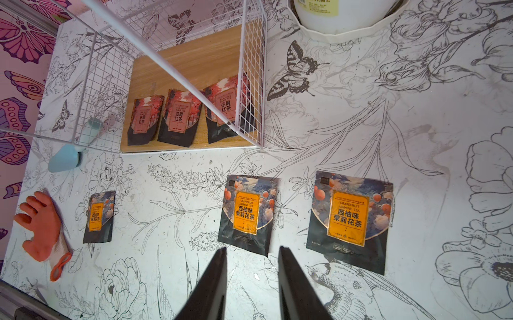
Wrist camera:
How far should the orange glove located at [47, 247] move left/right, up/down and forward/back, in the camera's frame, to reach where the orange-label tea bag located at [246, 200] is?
44.0 cm to the right, 12.8 cm up, 14.1 cm back.

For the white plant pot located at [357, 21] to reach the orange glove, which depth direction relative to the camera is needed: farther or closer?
Farther.

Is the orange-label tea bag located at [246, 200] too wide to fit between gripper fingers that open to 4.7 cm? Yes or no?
No.

